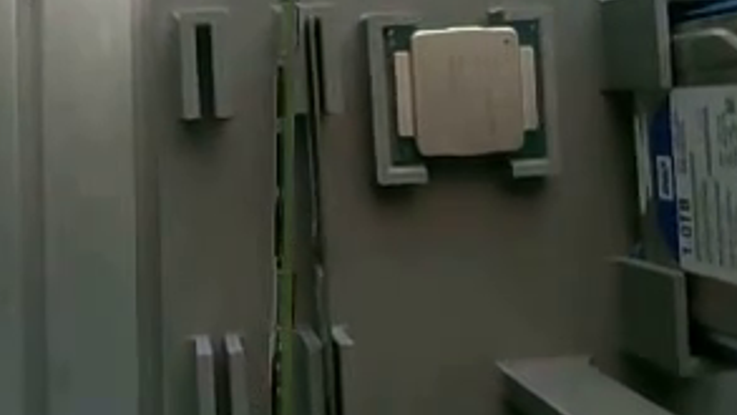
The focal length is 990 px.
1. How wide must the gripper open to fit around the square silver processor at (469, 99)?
3.7 cm
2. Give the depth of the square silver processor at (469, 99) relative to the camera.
33.6 cm
